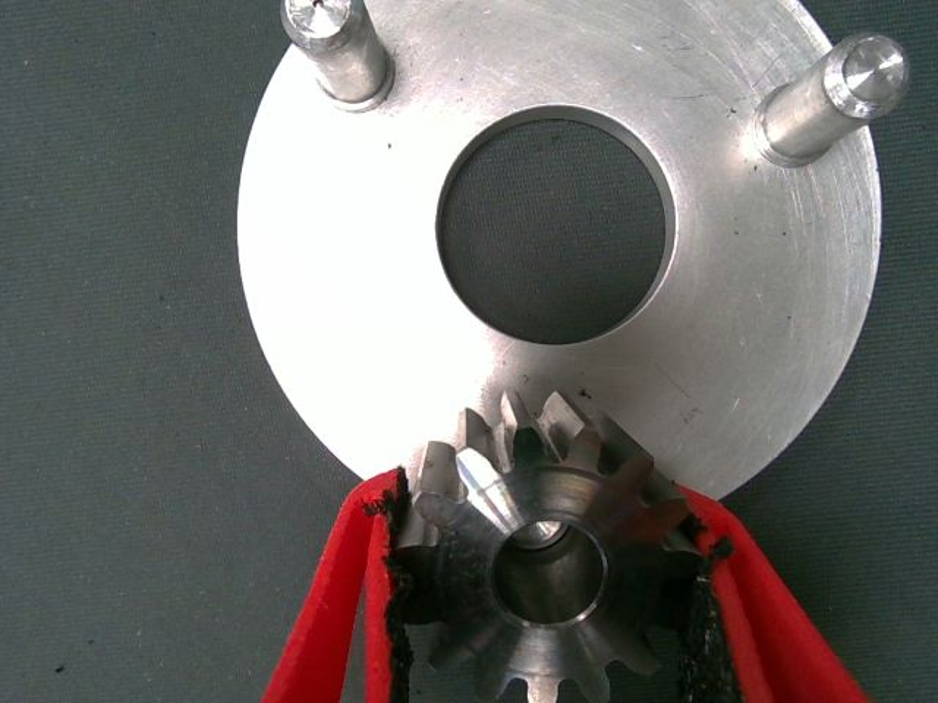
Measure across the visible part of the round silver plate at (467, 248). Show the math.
Physical span ≈ 13.1 cm
Endpoints: (239, 248), (878, 248)
Apparent span = 878 - 239 = 639 px
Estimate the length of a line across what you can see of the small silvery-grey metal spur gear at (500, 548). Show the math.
Physical span ≈ 4.0 cm
Endpoints: (397, 548), (693, 548)
Apparent span = 693 - 397 = 296 px
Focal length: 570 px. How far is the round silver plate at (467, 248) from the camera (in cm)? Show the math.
Distance = focal length × physical span / apparent span = 570 × 13.1 / 639 = 11.7 cm
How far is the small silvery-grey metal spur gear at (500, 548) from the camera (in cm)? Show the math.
Distance = focal length × physical span / apparent span = 570 × 4.0 / 296 = 7.7 cm
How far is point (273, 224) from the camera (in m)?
0.118
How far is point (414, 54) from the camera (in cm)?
11.5
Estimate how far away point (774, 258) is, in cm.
11.6
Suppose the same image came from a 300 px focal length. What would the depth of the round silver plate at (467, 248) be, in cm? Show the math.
Distance = focal length × physical span / apparent span = 300 × 13.1 / 639 = 6.2 cm
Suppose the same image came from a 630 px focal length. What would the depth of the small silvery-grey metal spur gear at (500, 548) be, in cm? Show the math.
Distance = focal length × physical span / apparent span = 630 × 4.0 / 296 = 8.5 cm
